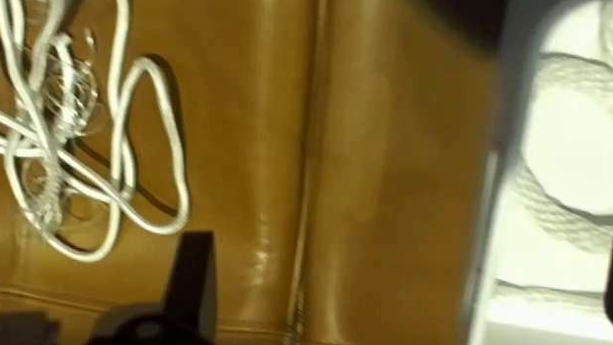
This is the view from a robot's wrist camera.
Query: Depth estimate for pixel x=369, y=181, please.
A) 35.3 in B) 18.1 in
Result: B
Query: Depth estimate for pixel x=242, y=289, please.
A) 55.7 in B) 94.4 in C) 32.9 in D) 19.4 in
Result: D
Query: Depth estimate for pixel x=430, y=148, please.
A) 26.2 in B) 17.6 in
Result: B
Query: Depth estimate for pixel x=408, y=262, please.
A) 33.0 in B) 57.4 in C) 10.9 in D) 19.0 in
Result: D
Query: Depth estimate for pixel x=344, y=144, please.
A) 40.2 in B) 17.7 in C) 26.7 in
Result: B
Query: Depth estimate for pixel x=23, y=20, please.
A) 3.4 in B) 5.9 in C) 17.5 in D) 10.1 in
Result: C
